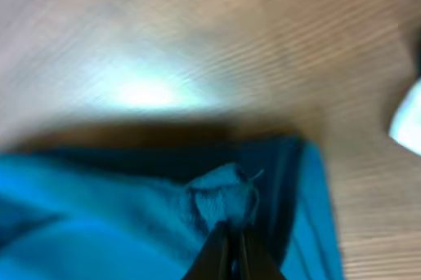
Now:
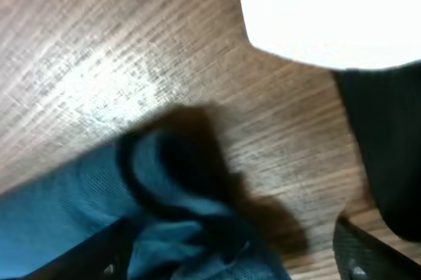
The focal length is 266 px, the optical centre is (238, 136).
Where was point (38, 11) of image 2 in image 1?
[274, 94]
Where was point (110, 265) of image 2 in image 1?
on the gripper
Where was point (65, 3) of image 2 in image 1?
[292, 94]
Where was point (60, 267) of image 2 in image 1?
on the gripper
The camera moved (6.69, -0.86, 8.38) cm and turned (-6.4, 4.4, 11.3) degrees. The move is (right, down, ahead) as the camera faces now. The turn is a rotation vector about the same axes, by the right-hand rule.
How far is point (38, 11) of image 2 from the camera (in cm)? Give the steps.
In image 1: (274, 94)
Lens distortion: small
With the camera's turn undone = (274, 94) rotated by (6.4, -4.4, -11.3) degrees = (242, 59)
Parallax in x = 242 - 38 = 204 px
Pixels from centre = 242 - 238 = 4 px
Depth = (focal length * move right - pixels from centre * move ahead) / parallax = (266 * 6.69 - 4 * 8.38) / 204 = (1779.54 - 33.52) / 204 = 1746.02 / 204 = 8.6 cm
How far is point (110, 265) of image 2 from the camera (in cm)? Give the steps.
In image 1: it moves with the camera, so can't triangulate
Depth ~ 7.9 cm
